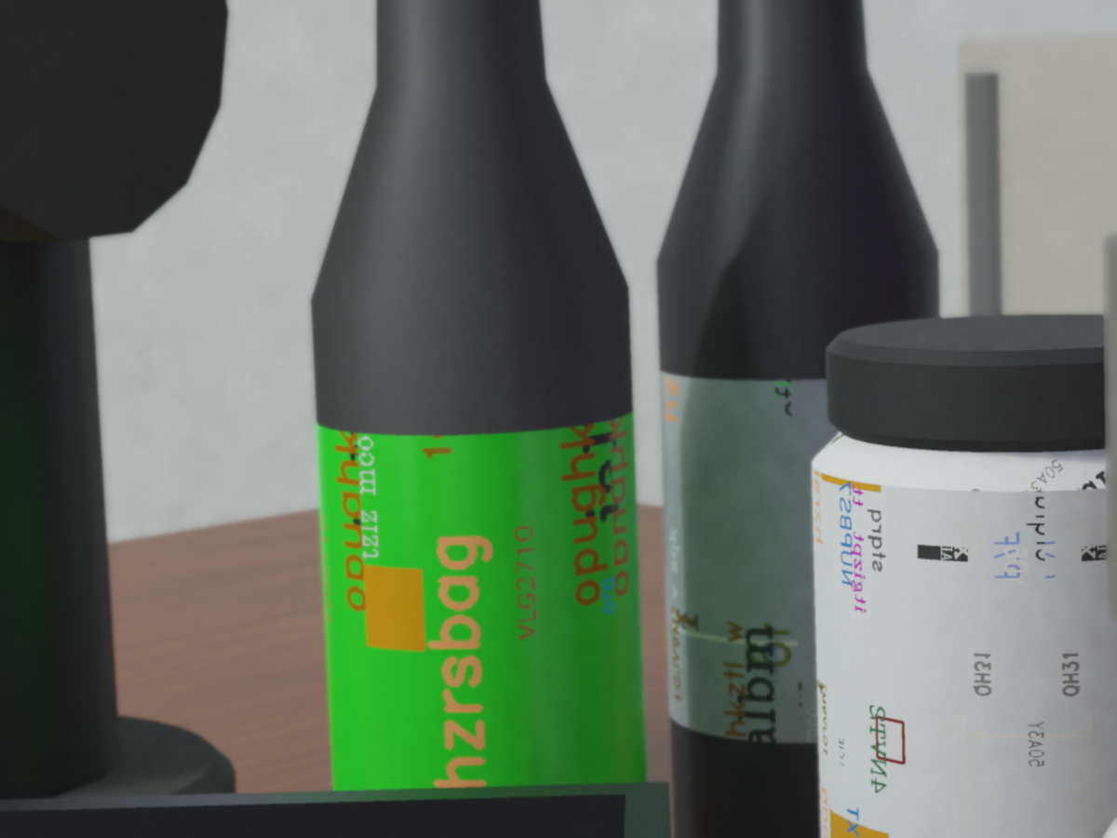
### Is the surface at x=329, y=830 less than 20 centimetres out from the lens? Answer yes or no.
No

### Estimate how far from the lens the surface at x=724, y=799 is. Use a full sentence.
From the lens, the surface at x=724, y=799 is about 56.7 centimetres away.

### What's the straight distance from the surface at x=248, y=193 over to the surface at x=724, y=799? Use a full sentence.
The estimated distance from the surface at x=724, y=799 to the surface at x=248, y=193 is 234.7 centimetres.

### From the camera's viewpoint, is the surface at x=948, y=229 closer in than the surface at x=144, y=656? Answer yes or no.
No

